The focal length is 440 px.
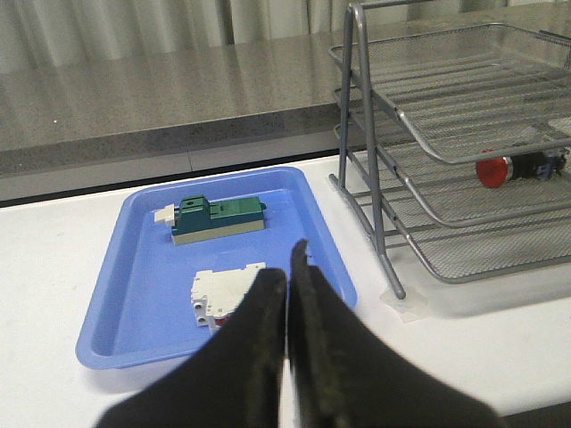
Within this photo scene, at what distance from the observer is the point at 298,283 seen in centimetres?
10.3

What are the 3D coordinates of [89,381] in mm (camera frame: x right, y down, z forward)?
(-179, 171, 403)

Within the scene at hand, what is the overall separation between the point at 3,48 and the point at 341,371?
1340 millimetres

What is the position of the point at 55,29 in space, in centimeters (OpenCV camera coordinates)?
(-57.8, -41.2, 110.7)

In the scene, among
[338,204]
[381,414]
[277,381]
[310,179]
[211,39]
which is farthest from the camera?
[211,39]

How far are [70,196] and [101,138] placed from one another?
123 millimetres

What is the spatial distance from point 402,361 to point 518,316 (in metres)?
0.408

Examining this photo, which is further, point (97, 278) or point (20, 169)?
point (20, 169)

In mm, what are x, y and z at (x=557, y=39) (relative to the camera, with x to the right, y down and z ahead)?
(316, -180, 514)

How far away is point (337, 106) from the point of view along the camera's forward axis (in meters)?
0.719

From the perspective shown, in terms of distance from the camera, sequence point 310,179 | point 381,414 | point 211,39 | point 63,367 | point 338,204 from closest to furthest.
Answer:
1. point 381,414
2. point 63,367
3. point 338,204
4. point 310,179
5. point 211,39

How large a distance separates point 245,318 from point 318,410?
2.9 centimetres

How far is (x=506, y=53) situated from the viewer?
61.4 centimetres

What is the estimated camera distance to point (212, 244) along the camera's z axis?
56.1 cm

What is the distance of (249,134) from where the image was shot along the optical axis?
28.40 inches

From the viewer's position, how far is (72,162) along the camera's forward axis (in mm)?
701

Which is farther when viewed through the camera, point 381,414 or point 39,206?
point 39,206

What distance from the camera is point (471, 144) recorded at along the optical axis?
1.325 feet

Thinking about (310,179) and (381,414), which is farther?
(310,179)

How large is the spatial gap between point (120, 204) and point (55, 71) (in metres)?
0.627

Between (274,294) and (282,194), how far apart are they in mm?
557

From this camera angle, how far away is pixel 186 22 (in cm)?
117.8

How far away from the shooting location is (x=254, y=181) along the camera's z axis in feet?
2.178
